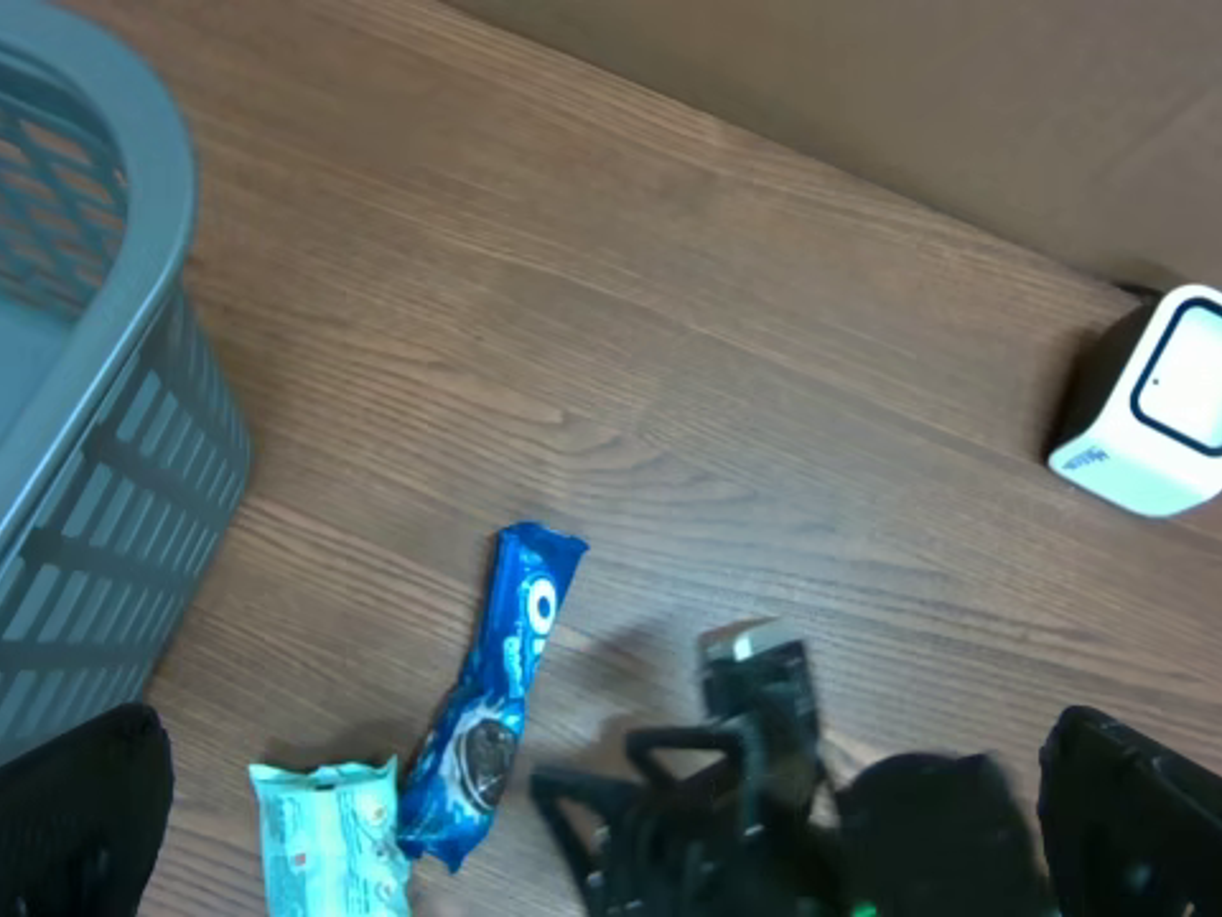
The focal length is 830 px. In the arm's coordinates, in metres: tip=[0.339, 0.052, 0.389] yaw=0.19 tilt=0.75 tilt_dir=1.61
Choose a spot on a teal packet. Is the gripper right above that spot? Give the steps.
Teal packet: at (327, 811)
Where the gripper would land: (493, 711)
Error right in the image: about -0.082 m
Error up in the image: about -0.048 m
Image right, in the arm's axes = (cos(yaw), sin(yaw)) = (cos(0.19), sin(0.19)) = (0.982, 0.189)
Image up, in the arm's axes = (-sin(yaw), cos(yaw)) = (-0.189, 0.982)
Move = error right * image right + error up * image up = -0.082 * (0.982, 0.189) + (-0.048) * (-0.189, 0.982) = (-0.071, -0.063) m
Goal = tip + move = (0.339, 0.052) + (-0.071, -0.063) = (0.268, -0.011) m
Distance to move = sqrt((-0.071)^2 + (-0.063)^2) = 0.095 m
Lined up (within 0.02 m)? 0.095 >= 0.02, so no
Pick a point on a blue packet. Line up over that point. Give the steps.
Blue packet: at (469, 752)
Where the gripper would land: (493, 711)
Error right in the image: about -0.012 m
Error up in the image: about -0.020 m
Image right, in the arm's axes = (cos(yaw), sin(yaw)) = (cos(0.19), sin(0.19)) = (0.982, 0.189)
Image up, in the arm's axes = (-sin(yaw), cos(yaw)) = (-0.189, 0.982)
Move = error right * image right + error up * image up = -0.012 * (0.982, 0.189) + (-0.020) * (-0.189, 0.982) = (-0.008, -0.022) m
Goal = tip + move = (0.339, 0.052) + (-0.008, -0.022) = (0.331, 0.030) m
Distance to move = sqrt((-0.008)^2 + (-0.022)^2) = 0.023 m
Lined up before the move (within 0.02 m)? 0.023 >= 0.02, so no
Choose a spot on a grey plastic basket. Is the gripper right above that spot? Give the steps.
Grey plastic basket: at (16, 449)
Where the gripper would land: (493, 711)
Error right in the image: about -0.136 m
Error up in the image: about 0.067 m
Image right, in the arm's axes = (cos(yaw), sin(yaw)) = (cos(0.19), sin(0.19)) = (0.982, 0.189)
Image up, in the arm's axes = (-sin(yaw), cos(yaw)) = (-0.189, 0.982)
Move = error right * image right + error up * image up = -0.136 * (0.982, 0.189) + 0.067 * (-0.189, 0.982) = (-0.146, 0.040) m
Goal = tip + move = (0.339, 0.052) + (-0.146, 0.040) = (0.193, 0.092) m
Distance to move = sqrt((-0.146)^2 + 0.040^2) = 0.151 m
Lined up (within 0.02 m)? 0.151 >= 0.02, so no
